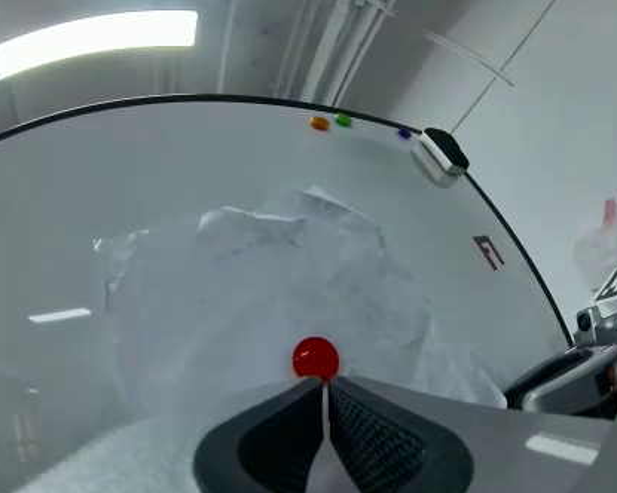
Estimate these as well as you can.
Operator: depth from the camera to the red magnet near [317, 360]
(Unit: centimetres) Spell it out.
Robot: Thirteen centimetres.
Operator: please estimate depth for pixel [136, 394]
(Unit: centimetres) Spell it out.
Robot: Ten centimetres.
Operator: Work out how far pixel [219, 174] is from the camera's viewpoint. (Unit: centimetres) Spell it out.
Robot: Twenty-one centimetres.
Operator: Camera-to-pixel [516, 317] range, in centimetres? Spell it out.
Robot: Twenty-two centimetres.
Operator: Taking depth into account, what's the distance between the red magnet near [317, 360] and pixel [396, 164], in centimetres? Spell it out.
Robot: Thirty-one centimetres.
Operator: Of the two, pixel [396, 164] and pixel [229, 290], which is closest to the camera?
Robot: Pixel [229, 290].
